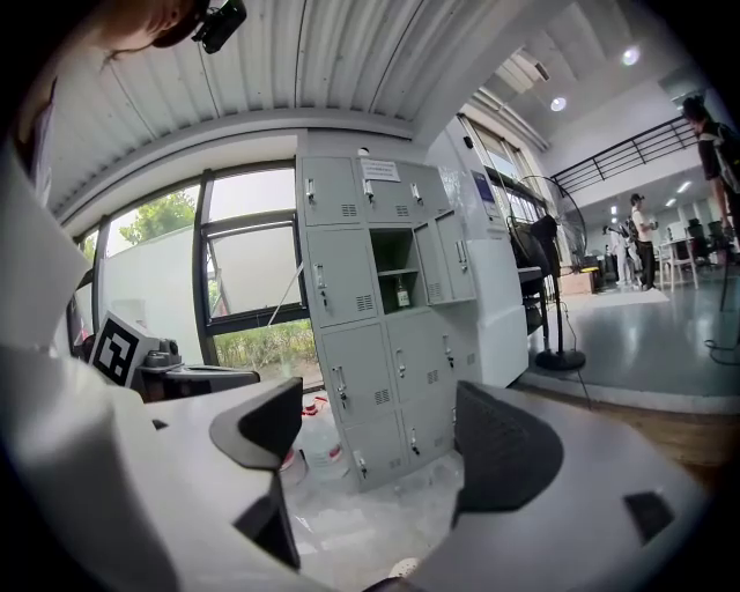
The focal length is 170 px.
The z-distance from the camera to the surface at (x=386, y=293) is 103.7cm.
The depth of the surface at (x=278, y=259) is 139.2cm.
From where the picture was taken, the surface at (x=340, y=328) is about 72.7cm away.
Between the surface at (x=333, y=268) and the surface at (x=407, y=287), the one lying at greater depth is the surface at (x=407, y=287).
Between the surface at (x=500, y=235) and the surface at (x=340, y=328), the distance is 219.0cm.
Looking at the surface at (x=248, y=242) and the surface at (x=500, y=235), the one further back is the surface at (x=500, y=235).
